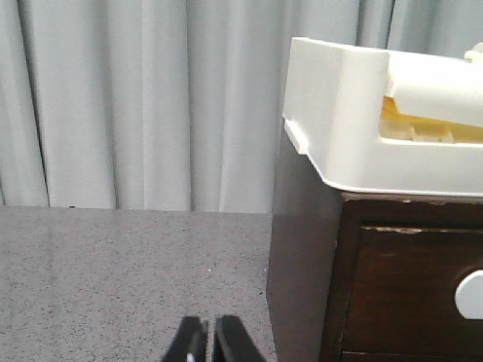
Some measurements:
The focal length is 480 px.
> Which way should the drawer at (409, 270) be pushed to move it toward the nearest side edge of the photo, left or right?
right
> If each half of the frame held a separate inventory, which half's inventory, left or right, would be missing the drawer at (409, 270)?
left
